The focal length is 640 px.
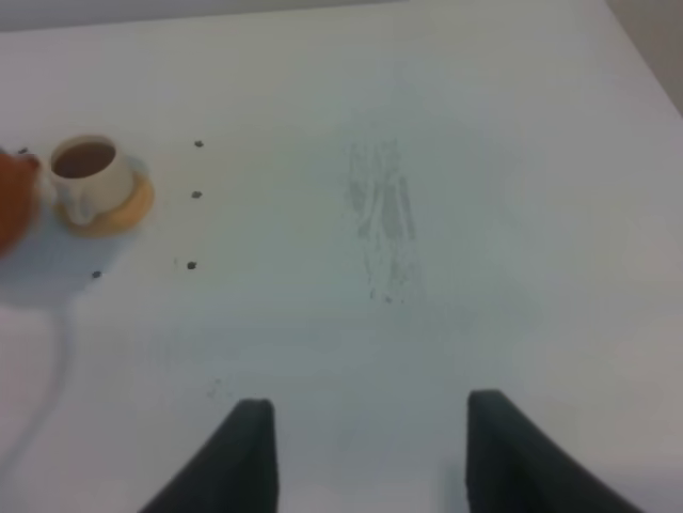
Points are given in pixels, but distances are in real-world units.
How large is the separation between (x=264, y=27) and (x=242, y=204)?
0.255 meters

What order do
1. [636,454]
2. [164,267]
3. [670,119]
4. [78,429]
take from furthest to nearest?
[670,119], [164,267], [78,429], [636,454]

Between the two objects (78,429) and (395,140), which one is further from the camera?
(395,140)

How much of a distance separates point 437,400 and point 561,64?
36.7 centimetres

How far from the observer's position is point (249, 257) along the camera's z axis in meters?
0.462

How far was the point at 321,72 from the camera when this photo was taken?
605 millimetres

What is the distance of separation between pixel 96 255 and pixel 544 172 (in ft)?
1.128

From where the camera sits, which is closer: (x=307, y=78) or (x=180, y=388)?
(x=180, y=388)

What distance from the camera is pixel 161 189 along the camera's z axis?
1.675 feet

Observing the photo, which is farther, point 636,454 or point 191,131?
point 191,131

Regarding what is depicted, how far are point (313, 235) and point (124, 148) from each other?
0.194 m

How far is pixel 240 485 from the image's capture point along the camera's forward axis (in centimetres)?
8.9

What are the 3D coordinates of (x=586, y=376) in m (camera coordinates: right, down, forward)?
(0.148, 0.069, 0.388)

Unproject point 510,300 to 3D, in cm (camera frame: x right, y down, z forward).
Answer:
(11.3, 2.6, 42.6)

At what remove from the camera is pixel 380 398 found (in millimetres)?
385

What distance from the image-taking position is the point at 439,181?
50.3 cm

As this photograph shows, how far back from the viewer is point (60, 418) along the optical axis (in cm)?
38.6

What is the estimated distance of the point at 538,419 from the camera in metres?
0.372

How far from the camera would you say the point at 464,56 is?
2.002 ft

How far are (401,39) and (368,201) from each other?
22.6cm

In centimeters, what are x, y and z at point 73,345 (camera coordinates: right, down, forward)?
(-17.2, 5.5, 41.9)

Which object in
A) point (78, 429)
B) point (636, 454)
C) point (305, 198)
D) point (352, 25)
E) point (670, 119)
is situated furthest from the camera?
point (352, 25)

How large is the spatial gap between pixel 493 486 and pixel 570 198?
42.0 cm
